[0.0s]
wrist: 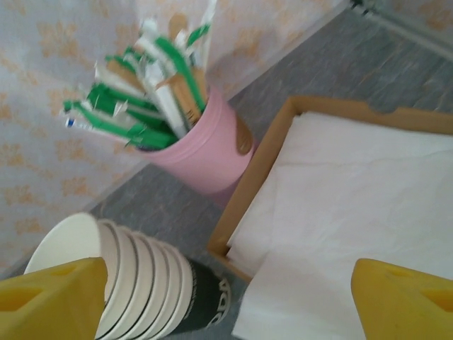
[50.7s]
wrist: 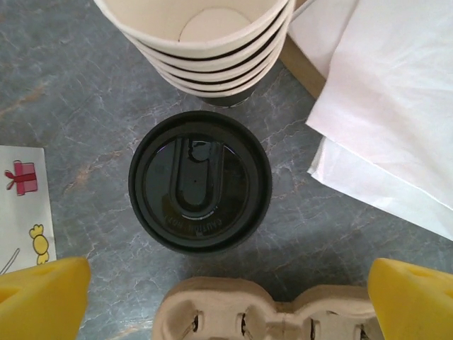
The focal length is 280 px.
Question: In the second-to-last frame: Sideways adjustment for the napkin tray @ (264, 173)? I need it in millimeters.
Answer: 42 mm to the right

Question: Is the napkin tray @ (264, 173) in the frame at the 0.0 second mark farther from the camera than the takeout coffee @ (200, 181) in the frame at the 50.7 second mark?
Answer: Yes

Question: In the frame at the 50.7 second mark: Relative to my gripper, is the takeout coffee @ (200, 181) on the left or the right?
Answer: Left

